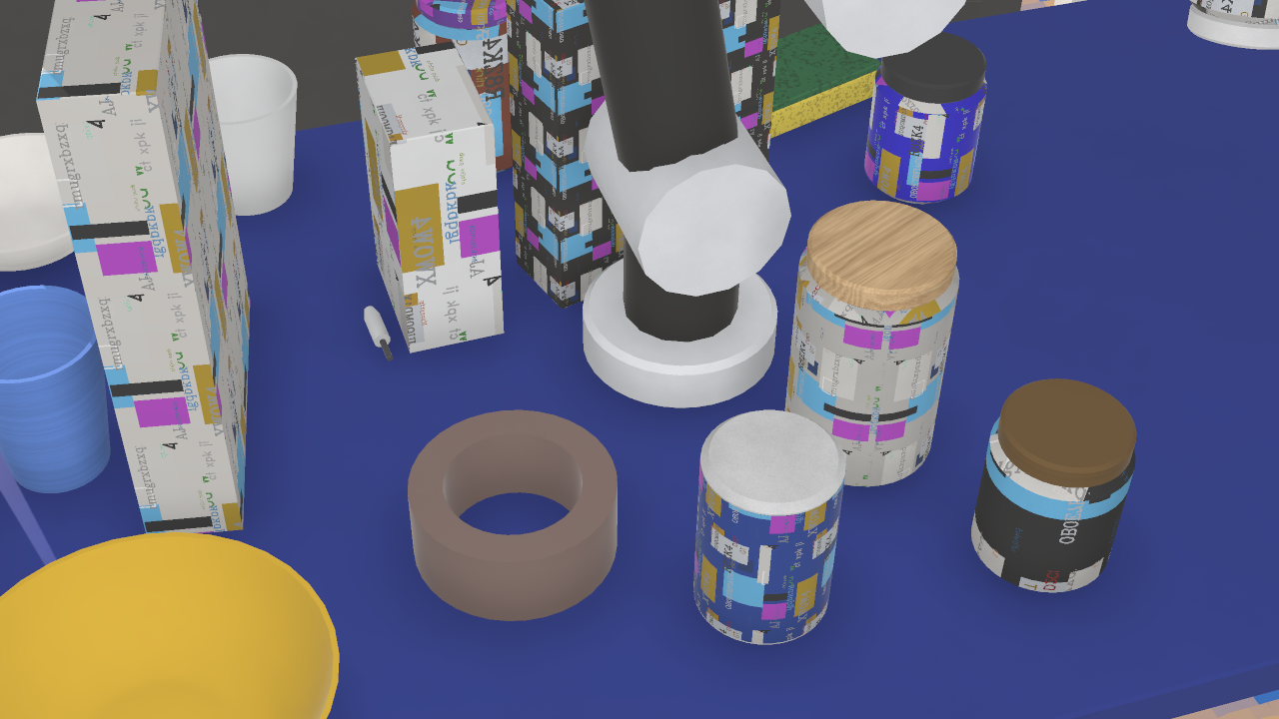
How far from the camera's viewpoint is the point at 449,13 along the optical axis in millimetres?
1179

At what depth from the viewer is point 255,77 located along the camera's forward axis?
4.043 ft

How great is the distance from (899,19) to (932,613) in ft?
1.073

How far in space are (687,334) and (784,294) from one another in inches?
4.59

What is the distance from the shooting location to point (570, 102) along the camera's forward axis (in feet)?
3.481

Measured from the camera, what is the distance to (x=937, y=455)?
1.072m

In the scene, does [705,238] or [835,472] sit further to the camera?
[705,238]

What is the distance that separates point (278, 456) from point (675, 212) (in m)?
0.278

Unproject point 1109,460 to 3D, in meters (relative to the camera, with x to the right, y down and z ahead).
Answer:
(0.242, 0.052, 0.933)

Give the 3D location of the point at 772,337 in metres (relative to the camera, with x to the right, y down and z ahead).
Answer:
(0.082, -0.014, 1.107)

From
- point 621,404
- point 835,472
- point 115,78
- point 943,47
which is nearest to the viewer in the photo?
point 115,78

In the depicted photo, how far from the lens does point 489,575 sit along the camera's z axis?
0.952m

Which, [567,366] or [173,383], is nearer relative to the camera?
[173,383]

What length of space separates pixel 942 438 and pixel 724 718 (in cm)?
24.7

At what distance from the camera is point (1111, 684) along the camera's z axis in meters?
0.950

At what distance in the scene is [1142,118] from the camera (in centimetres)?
133.2

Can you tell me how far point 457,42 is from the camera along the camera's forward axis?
3.899 ft
